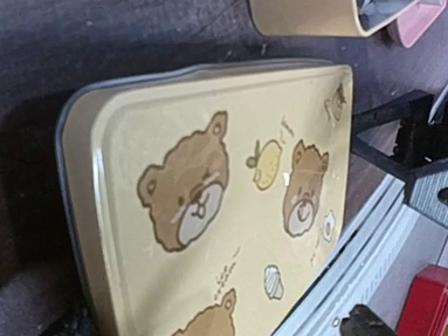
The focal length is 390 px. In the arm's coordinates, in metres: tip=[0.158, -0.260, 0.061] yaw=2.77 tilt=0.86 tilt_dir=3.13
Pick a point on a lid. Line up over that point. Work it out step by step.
Lid: at (206, 184)
Spot straight below the gripper: (179, 305)
Gap right in the image ≈ 0.014 m
Gap up in the image ≈ 0.032 m
Image right, in the arm's axes = (cos(yaw), sin(yaw)) = (cos(2.77), sin(2.77)) = (-0.932, 0.363)
Image up, in the arm's axes = (-sin(yaw), cos(yaw)) = (-0.363, -0.932)
Move = gap right * image right + gap up * image up = 0.014 * (-0.932, 0.363) + 0.032 * (-0.363, -0.932) = (-0.025, -0.025) m
Goal = tip + move = (0.158, -0.260) + (-0.025, -0.025) = (0.133, -0.285) m
Distance to move = sqrt((-0.025)^2 + (-0.025)^2) = 0.035 m
Lined up before the move (within 0.02 m)? 0.035 >= 0.02, so no
